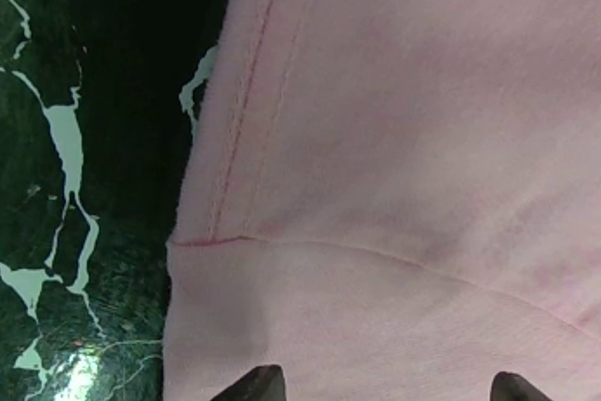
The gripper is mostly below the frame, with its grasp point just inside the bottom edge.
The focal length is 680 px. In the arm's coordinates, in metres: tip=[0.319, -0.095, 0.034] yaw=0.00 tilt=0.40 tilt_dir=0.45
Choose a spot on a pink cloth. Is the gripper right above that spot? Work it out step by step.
Pink cloth: pixel (596, 134)
Spot straight below the gripper: (356, 320)
Gap right in the image ≈ 0.057 m
Gap up in the image ≈ 0.042 m
Image right, in the arm's axes = (cos(yaw), sin(yaw)) = (cos(0.00), sin(0.00)) = (1.000, 0.000)
Image up, in the arm's axes = (-sin(yaw), cos(yaw)) = (0.000, 1.000)
Move = gap right × image right + gap up × image up = 0.057 × (1.000, 0.000) + 0.042 × (0.000, 1.000) = (0.057, 0.042) m
Goal = tip + move = (0.319, -0.095) + (0.057, 0.042) = (0.376, -0.053) m
Length of the move = √(0.057² + 0.042²) = 0.071 m
Lined up (within 0.02 m)? 0.071 ≥ 0.02, so no
